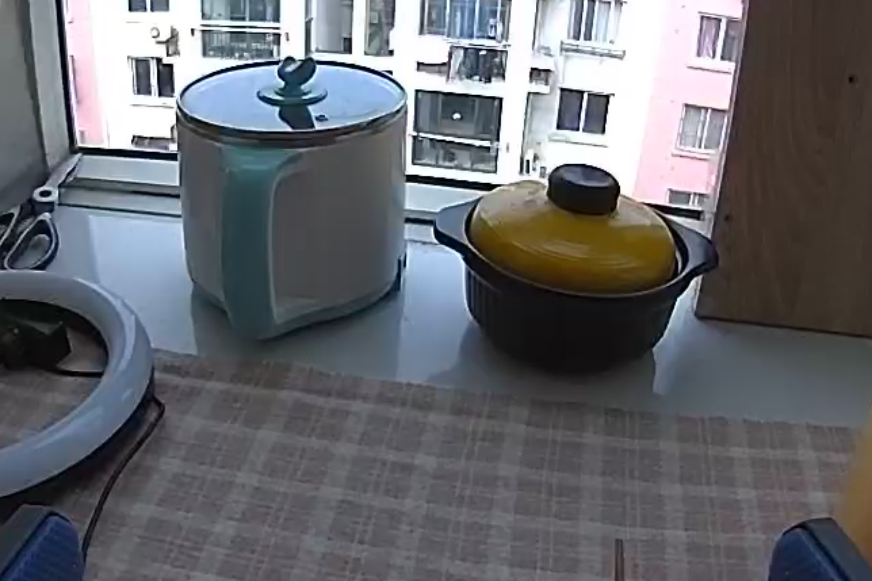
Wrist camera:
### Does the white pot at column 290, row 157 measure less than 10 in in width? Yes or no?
yes

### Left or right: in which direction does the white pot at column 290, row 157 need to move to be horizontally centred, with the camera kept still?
right

